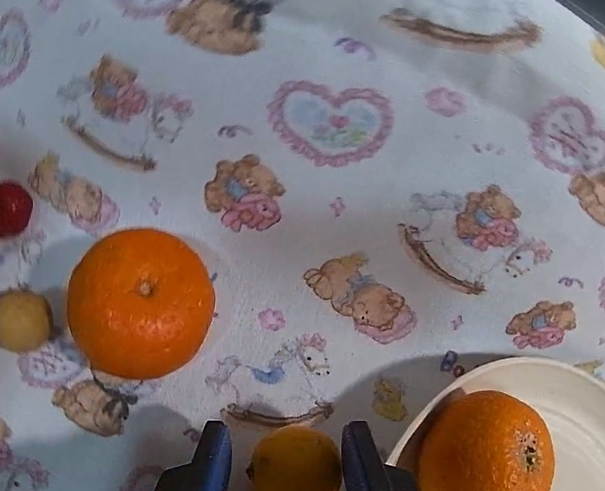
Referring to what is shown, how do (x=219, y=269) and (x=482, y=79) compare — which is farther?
(x=219, y=269)

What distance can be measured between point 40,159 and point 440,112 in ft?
0.510

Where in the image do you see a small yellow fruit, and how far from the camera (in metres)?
(297, 470), 0.107 metres

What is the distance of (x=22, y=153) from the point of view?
0.503 feet

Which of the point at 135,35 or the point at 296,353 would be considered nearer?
the point at 135,35

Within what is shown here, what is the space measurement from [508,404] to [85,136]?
0.586 ft

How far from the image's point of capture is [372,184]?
138 mm

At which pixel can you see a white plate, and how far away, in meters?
(597,411), 0.157 meters

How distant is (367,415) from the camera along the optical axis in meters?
0.150

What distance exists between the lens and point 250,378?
0.149m

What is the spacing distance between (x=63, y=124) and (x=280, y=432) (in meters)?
0.139

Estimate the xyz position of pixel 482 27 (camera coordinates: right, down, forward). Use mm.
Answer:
(46, -59, 94)

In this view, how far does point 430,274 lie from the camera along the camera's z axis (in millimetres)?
154

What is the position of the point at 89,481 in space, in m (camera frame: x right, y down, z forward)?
(-0.069, 0.074, 0.108)

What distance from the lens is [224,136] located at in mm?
137

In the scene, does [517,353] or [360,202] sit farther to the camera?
[517,353]

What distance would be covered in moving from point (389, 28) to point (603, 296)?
0.126 meters

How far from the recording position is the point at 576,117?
0.101 meters

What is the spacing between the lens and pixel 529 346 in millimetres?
165
